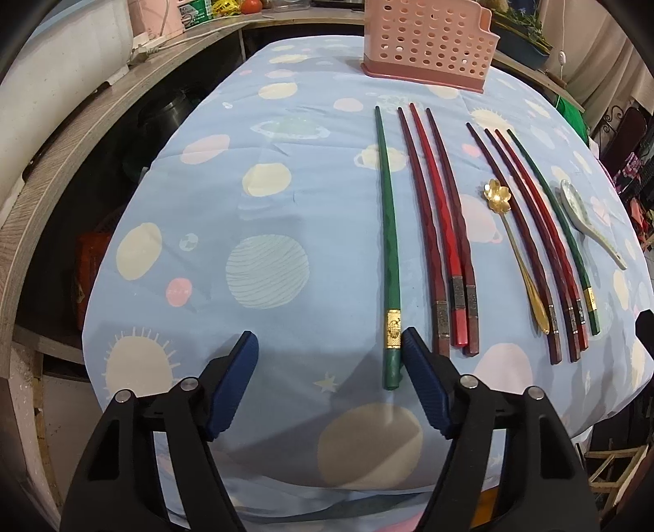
what is distance between pixel [135, 387] and pixel [438, 134]
(Unit: centimeters) Format: JSON
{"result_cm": 30.2}
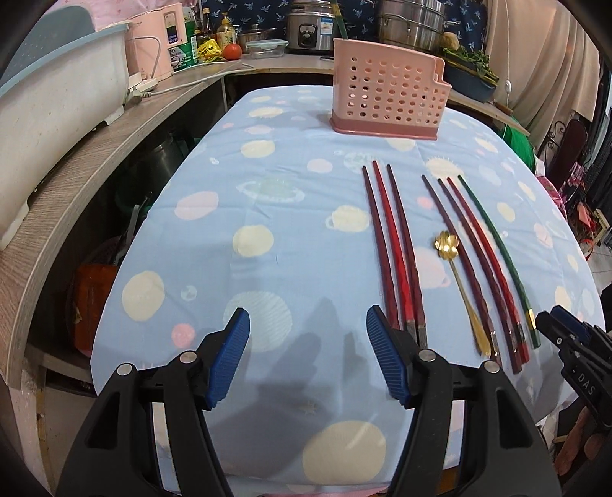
what is distance between pixel [248, 354] and pixel [313, 77]
(Unit: centimeters) Format: JSON
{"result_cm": 68.2}
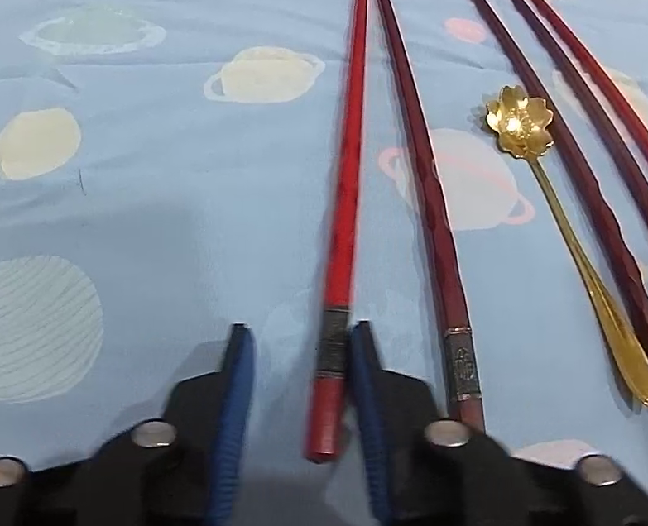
what is distance between pixel [554, 523] and pixel [362, 170]
(Unit: centimeters) Format: JSON
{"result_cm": 11.9}
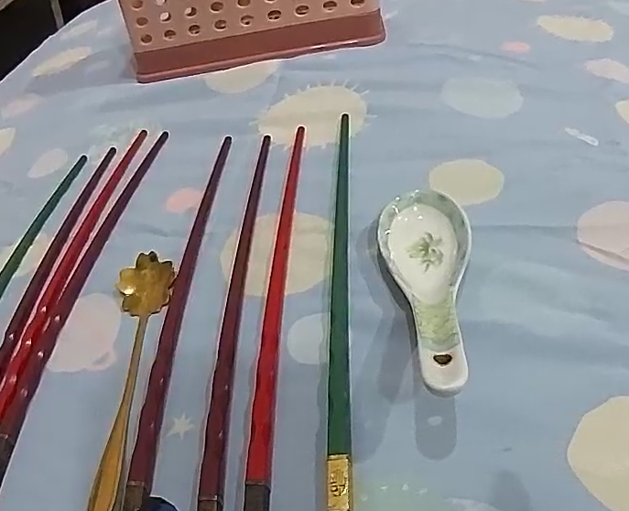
what is distance between pixel [450, 348] and pixel [223, 354]
(Unit: centimeters) Format: JSON
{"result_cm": 8.3}
